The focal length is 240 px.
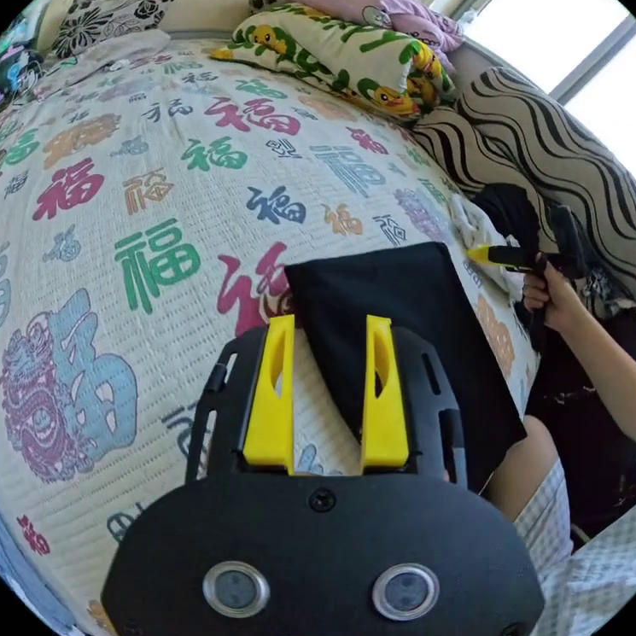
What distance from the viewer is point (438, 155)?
2.636 ft

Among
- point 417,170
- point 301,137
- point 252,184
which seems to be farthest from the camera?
point 417,170

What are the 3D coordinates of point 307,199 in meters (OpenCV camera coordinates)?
(-0.020, -0.210, 0.395)

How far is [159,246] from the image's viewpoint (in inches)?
10.64

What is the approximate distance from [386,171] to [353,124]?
0.920 feet

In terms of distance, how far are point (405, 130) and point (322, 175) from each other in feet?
2.722

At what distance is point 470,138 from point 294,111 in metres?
0.737

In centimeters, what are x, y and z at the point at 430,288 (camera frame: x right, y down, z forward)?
(19.6, -5.0, 38.7)

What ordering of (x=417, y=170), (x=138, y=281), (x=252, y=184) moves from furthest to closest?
1. (x=417, y=170)
2. (x=252, y=184)
3. (x=138, y=281)

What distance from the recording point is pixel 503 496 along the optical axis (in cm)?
34.8

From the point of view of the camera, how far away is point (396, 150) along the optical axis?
2.269 feet

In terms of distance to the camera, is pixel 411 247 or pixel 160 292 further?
pixel 411 247

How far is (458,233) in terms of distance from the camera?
0.591 m

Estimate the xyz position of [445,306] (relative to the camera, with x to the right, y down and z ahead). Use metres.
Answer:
(0.227, -0.019, 0.391)

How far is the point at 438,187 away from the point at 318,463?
87.8 centimetres

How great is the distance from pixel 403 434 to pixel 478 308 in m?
0.542

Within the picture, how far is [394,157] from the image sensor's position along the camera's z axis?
65.0 cm

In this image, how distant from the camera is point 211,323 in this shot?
0.866ft

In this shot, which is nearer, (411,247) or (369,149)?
(411,247)

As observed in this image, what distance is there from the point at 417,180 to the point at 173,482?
0.882 m

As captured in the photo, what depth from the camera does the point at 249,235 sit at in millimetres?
323

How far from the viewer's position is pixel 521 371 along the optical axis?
479mm

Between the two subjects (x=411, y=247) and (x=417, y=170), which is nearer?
(x=411, y=247)
